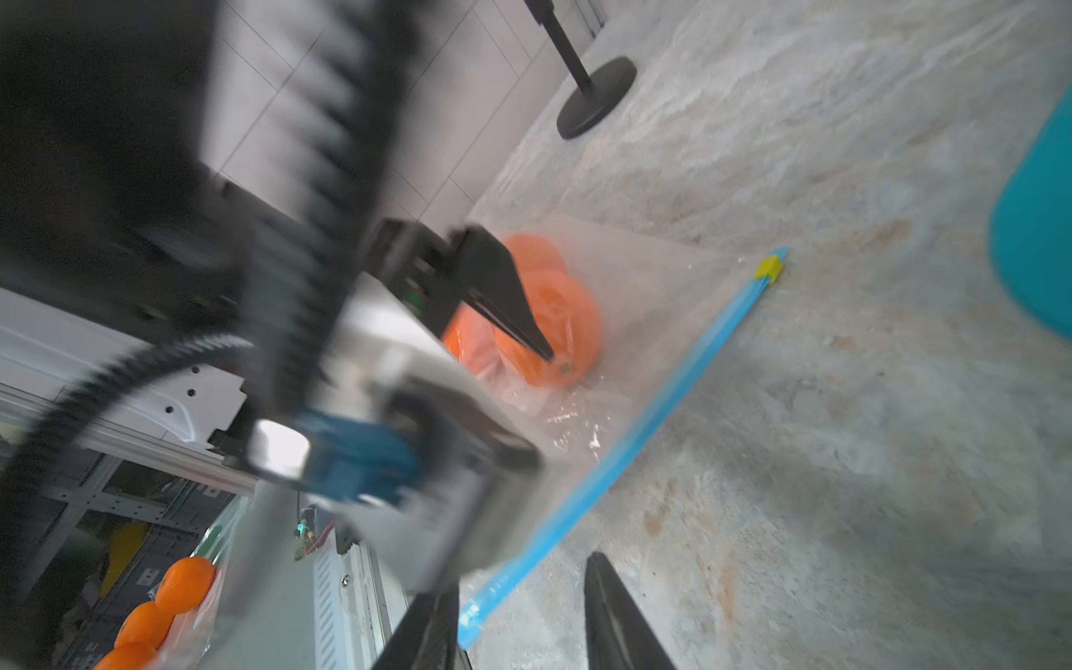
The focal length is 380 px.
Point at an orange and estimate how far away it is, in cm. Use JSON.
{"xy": [187, 580], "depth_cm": 57.5}
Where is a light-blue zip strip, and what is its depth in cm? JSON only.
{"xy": [612, 466], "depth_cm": 23.4}
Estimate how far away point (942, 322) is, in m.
0.163
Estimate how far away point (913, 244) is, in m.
0.184
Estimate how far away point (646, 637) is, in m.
0.066
